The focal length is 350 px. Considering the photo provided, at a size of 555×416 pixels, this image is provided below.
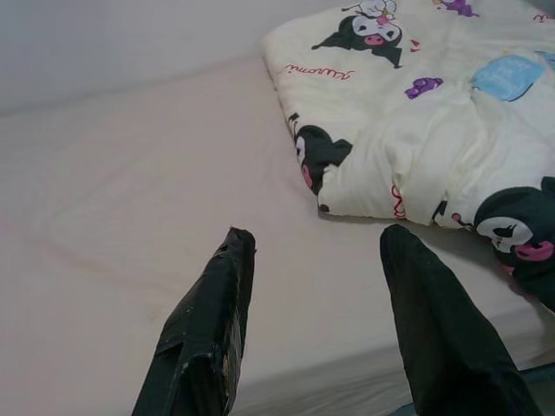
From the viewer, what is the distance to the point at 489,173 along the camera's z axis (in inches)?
15.79

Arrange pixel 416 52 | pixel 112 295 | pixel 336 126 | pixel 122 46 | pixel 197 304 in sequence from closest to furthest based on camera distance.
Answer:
1. pixel 197 304
2. pixel 112 295
3. pixel 336 126
4. pixel 416 52
5. pixel 122 46

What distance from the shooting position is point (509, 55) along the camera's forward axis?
507 mm

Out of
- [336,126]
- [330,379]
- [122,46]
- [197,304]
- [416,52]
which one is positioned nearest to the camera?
[197,304]

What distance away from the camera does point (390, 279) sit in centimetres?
9.8

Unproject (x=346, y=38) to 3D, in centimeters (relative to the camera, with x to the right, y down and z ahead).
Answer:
(15.8, -40.0, 82.8)

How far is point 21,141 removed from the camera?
0.905 meters

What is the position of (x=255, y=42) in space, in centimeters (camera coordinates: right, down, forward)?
(-6.5, -45.9, 97.7)

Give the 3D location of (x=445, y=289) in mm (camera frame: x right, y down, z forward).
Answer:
(34, 16, 73)

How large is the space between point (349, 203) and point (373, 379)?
0.773 ft

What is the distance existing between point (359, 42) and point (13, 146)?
888 millimetres

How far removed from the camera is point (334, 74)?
750 mm

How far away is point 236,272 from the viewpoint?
80 mm

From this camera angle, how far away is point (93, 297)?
533 mm

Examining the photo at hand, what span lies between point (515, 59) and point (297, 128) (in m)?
0.342

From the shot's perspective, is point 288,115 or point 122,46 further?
point 122,46

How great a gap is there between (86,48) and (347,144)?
766 millimetres

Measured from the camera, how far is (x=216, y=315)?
6.8cm

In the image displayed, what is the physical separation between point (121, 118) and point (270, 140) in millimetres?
425

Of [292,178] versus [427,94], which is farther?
[292,178]

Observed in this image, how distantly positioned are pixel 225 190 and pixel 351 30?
51.2 centimetres

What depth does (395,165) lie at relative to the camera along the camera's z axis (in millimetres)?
466

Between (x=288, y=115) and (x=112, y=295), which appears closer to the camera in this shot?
(x=112, y=295)
